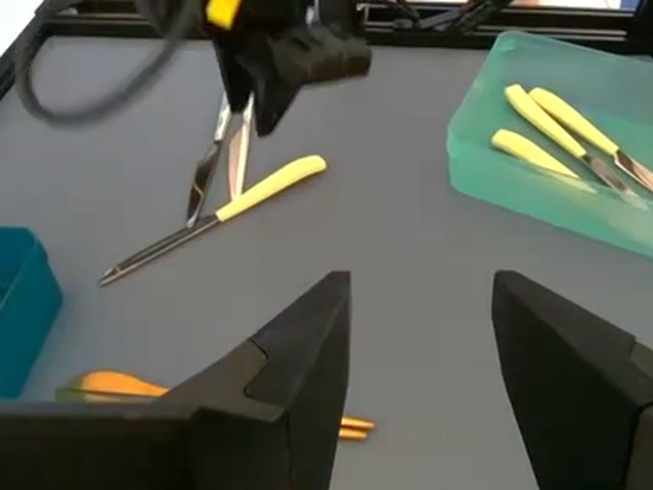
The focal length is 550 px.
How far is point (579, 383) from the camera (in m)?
0.071
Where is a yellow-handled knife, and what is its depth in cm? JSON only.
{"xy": [307, 165], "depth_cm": 50.6}
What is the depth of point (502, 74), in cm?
57.1
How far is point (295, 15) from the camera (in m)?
0.337
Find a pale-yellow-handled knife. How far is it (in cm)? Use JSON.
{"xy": [524, 105], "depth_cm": 56.2}
